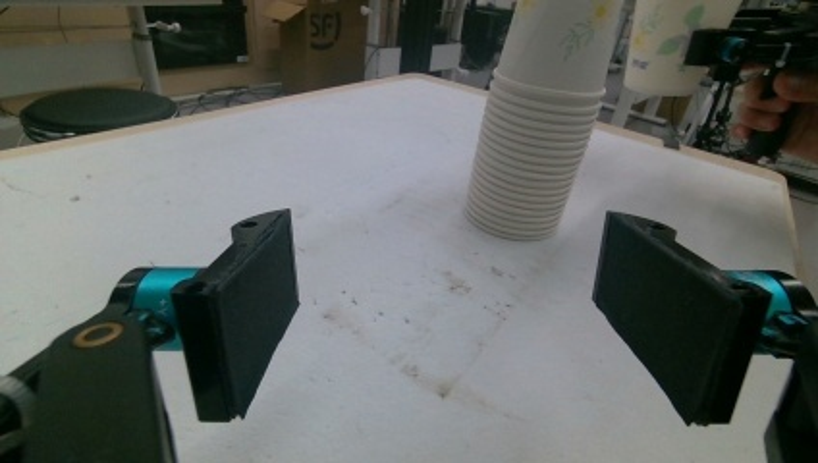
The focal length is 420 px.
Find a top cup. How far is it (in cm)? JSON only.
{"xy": [558, 49], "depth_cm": 23.3}
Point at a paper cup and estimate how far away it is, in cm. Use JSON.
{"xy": [666, 45], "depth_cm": 30.5}
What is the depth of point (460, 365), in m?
0.197
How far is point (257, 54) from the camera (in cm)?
263.7
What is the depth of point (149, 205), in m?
0.283
